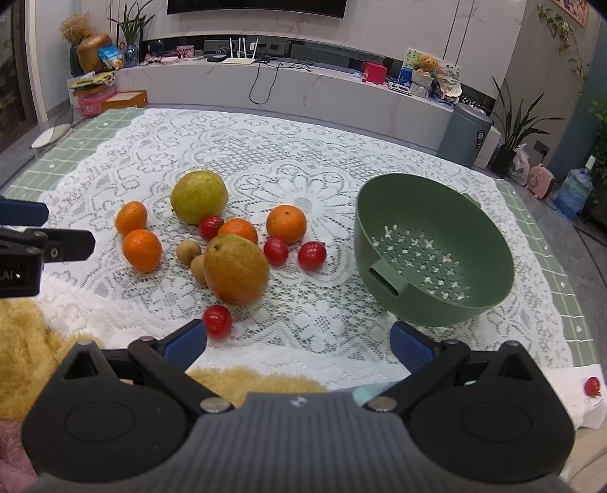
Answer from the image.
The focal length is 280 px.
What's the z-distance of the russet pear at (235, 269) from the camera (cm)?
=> approximately 23.3cm
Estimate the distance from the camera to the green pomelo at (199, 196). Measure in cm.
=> approximately 30.7cm
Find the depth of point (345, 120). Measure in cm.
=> approximately 165.7cm
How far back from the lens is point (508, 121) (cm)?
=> approximately 144.4cm
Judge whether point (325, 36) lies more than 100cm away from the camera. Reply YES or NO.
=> YES
